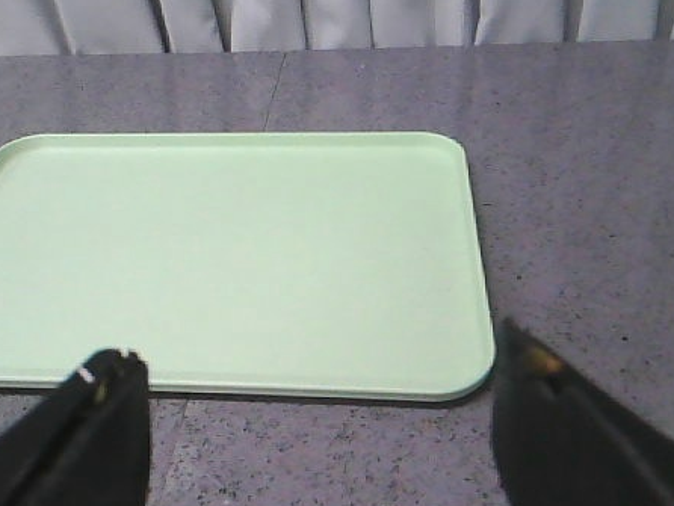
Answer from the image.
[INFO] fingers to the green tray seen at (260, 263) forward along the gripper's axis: 33.6 cm.
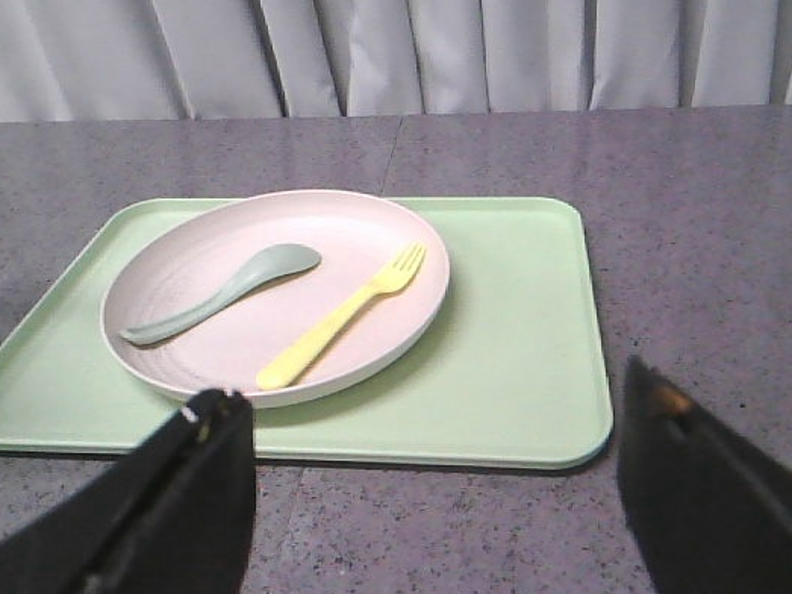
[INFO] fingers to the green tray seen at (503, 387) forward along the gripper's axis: 27.7 cm.
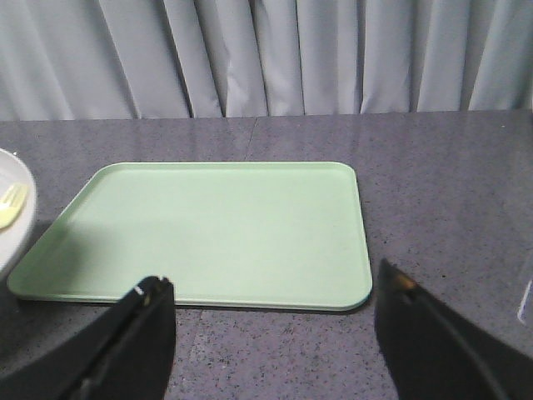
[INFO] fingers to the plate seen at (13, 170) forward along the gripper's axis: 29.6 cm.
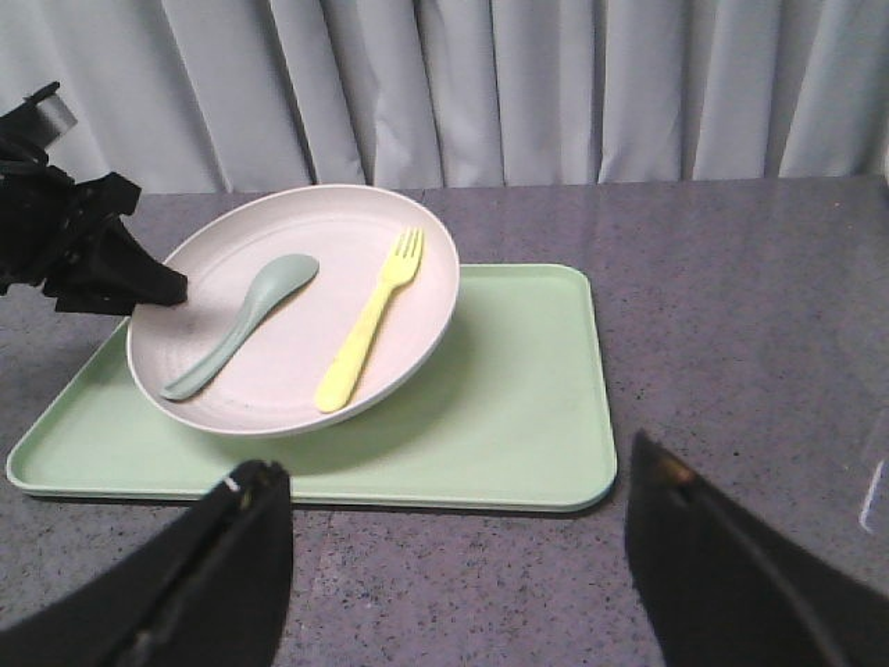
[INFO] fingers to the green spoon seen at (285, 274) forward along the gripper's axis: 40.6 cm.
